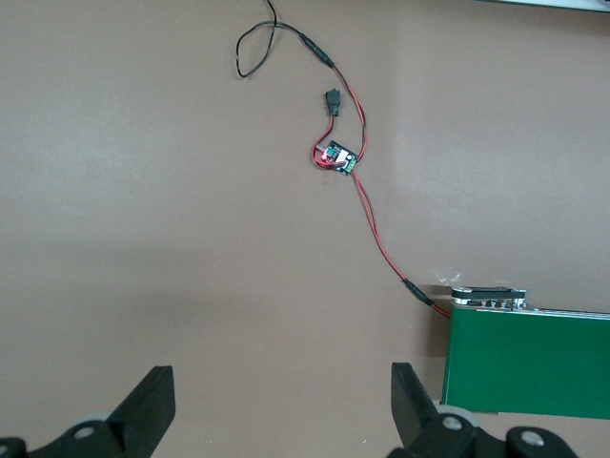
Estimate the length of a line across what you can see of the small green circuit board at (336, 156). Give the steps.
Physical span: about 4.8 cm
Opposite edges: (326, 150), (353, 166)
Span in pixels = sqrt((353 - 326)^2 + (166 - 150)^2) = 31 px
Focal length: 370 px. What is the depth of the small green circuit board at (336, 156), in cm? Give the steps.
Depth = focal length * physical span / span in pixels = 370 * 4.8 / 31 = 57.3 cm
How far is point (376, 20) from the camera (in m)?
0.553
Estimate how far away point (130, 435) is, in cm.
11.4
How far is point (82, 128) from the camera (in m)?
0.559
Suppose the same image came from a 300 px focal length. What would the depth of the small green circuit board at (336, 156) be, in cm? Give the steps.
Depth = focal length * physical span / span in pixels = 300 * 4.8 / 31 = 46.5 cm
